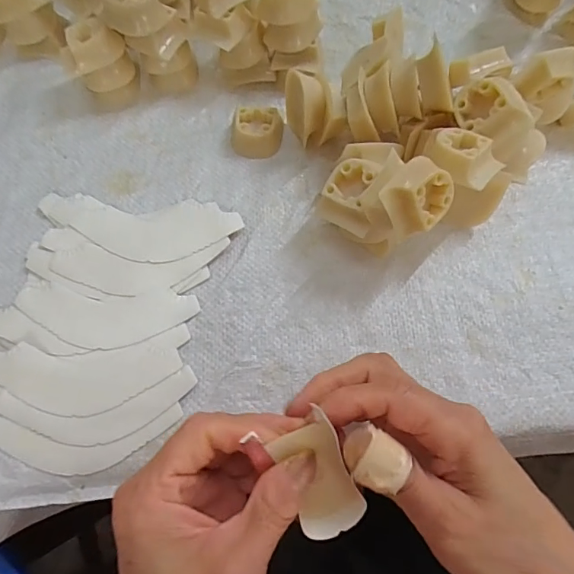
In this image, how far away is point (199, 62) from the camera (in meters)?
0.374

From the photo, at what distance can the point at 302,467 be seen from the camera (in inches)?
7.29

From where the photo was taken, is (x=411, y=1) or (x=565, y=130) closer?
(x=565, y=130)

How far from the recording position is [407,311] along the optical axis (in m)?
0.296

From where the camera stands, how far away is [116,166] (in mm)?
336

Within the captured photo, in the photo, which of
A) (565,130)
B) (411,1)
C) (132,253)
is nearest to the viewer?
(132,253)

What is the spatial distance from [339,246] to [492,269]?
105mm

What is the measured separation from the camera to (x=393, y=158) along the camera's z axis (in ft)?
0.858

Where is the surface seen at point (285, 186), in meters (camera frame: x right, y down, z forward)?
(-0.001, -0.073, 0.327)

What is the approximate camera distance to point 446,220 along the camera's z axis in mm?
311

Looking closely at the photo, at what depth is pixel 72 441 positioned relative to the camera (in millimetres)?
263

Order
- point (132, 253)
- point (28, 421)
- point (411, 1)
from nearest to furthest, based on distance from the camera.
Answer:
point (28, 421)
point (132, 253)
point (411, 1)

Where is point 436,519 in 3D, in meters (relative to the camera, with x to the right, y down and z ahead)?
(0.058, 0.090, 0.174)

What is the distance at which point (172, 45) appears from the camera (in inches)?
13.11

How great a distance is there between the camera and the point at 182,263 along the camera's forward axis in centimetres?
30.2

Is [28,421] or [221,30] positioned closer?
[28,421]

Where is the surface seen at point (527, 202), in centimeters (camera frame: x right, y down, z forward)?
(17.4, -6.1, 32.3)

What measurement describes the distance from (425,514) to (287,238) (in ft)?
0.631

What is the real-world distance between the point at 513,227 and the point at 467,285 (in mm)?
59

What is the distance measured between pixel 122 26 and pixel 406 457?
0.332 m

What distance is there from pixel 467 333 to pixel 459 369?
2.5 cm

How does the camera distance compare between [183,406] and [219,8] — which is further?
[219,8]

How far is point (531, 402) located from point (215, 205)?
243mm
